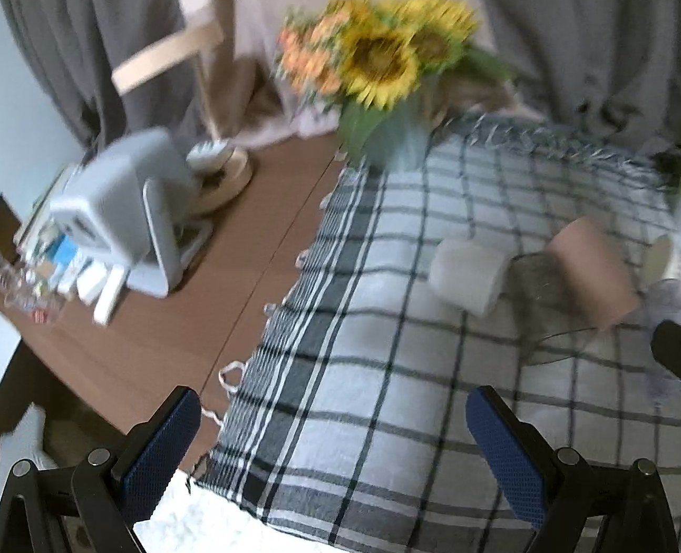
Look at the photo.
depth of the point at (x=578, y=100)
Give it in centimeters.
38 centimeters
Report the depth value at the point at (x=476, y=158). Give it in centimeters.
48 centimeters
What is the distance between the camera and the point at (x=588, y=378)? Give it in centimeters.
23 centimeters
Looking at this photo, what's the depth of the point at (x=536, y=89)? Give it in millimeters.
447 millimeters
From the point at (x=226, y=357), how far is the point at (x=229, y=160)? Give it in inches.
15 inches
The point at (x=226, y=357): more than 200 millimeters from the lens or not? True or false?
True
